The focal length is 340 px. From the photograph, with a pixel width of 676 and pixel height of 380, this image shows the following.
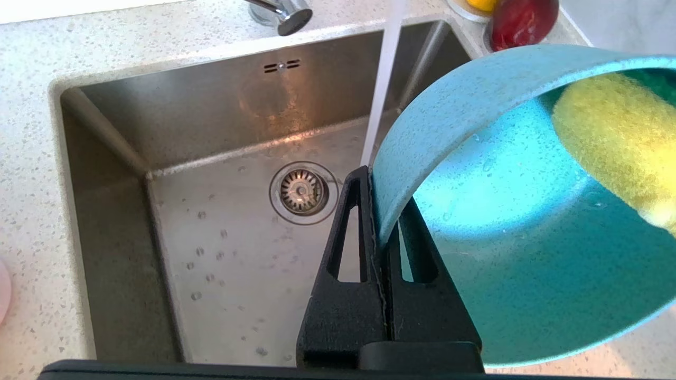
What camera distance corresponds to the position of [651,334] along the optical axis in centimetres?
36.2

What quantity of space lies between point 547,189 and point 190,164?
0.530m

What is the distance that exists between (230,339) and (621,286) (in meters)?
0.471

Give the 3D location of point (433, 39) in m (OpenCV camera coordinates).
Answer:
(0.133, -0.226, 0.497)

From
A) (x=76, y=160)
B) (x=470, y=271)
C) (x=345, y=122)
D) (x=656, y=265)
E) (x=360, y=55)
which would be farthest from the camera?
(x=345, y=122)

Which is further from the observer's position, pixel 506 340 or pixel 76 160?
pixel 76 160

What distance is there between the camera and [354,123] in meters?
0.635

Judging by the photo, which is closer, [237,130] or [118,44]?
[118,44]

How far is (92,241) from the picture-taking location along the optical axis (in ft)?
1.059

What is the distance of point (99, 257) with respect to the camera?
326mm

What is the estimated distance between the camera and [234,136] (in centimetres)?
53.9

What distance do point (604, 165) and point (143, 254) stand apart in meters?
0.479

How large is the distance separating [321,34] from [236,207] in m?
0.290

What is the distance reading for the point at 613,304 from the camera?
0.122 meters

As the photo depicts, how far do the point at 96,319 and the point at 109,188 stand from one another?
167 mm

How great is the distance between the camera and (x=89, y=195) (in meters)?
0.345

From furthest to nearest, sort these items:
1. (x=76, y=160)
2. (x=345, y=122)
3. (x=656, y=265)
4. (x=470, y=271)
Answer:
(x=345, y=122) → (x=76, y=160) → (x=470, y=271) → (x=656, y=265)

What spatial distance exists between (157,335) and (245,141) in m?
0.308

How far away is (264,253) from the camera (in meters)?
0.531

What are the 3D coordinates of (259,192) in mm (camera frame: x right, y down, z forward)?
(-137, -4, 563)

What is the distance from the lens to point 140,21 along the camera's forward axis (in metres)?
0.388

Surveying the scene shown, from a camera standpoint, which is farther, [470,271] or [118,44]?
[118,44]

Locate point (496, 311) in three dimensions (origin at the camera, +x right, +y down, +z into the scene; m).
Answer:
(0.063, 0.047, 0.139)
